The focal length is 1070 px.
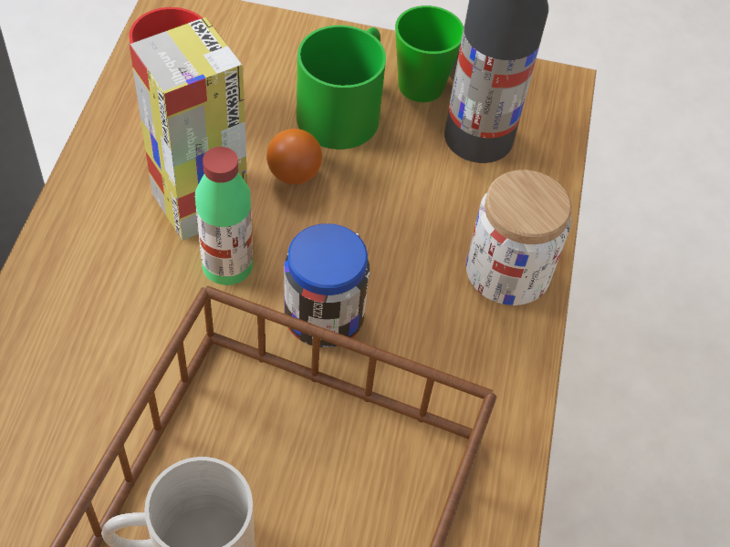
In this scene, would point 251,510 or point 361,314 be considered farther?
point 361,314

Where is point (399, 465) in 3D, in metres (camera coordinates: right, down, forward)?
(0.030, 0.168, 0.932)

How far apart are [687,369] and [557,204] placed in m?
0.856

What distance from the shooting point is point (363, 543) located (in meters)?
0.890

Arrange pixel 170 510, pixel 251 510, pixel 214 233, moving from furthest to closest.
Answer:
1. pixel 214 233
2. pixel 170 510
3. pixel 251 510

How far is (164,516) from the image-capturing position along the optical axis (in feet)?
2.820

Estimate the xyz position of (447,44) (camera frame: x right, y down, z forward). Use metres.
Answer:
(0.091, -0.252, 1.170)

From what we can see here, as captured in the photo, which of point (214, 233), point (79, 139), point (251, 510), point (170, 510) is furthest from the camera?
point (79, 139)

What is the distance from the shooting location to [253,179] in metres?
1.106

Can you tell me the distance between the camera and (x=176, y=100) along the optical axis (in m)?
0.900

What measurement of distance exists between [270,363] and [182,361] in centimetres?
8.8

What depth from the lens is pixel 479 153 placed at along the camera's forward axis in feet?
3.697

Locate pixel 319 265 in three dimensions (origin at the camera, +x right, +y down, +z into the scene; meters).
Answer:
(-0.039, -0.007, 0.924)

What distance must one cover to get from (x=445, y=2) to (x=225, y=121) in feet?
4.367

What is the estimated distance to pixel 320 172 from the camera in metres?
1.117

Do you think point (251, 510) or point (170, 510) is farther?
point (170, 510)

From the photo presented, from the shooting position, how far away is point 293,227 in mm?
1074

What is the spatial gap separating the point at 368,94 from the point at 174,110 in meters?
0.244

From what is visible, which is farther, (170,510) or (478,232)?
(478,232)

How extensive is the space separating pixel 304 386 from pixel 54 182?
0.346m

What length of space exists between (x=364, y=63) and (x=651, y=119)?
104.7 cm

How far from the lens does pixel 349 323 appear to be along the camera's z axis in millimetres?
967

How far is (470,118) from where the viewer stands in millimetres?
1091
